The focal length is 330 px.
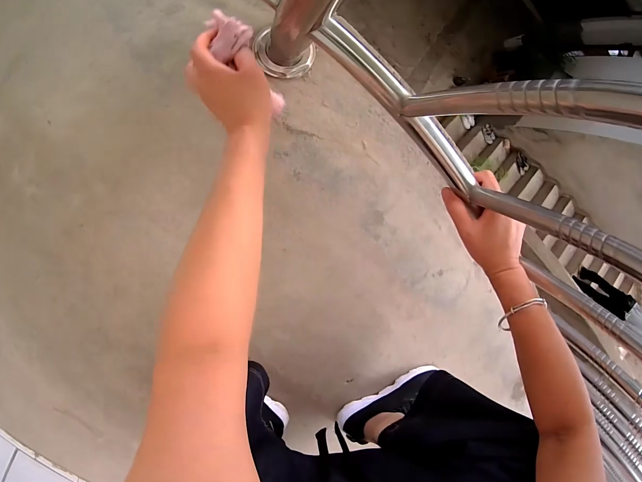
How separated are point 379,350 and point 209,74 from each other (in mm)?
534

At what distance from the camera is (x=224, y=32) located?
291 millimetres

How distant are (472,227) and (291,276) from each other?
0.939 ft

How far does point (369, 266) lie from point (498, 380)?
0.53m

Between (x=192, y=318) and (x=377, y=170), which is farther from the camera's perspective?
(x=377, y=170)

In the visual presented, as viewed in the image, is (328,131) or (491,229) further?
(328,131)

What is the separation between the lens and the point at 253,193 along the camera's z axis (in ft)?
0.93

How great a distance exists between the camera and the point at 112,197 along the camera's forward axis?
1.311 ft

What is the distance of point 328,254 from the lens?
510 mm

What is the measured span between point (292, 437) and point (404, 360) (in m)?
0.30

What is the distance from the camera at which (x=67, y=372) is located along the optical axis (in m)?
0.44

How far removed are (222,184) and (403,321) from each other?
450 mm

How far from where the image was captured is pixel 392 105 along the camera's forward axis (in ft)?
0.97

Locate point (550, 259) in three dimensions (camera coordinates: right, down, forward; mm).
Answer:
(2470, 112, 2842)

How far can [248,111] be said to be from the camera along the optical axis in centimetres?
28.7

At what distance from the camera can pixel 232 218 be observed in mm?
258

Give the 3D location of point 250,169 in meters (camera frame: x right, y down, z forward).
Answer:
(-0.061, -0.064, 0.280)

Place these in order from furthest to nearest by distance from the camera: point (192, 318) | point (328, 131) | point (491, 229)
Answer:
1. point (328, 131)
2. point (491, 229)
3. point (192, 318)

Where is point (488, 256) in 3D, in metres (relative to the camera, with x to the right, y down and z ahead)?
(0.192, 0.013, 0.337)

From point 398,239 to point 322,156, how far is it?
184 mm

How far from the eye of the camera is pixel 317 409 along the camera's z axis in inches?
24.10

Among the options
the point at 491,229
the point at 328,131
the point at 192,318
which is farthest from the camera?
the point at 328,131
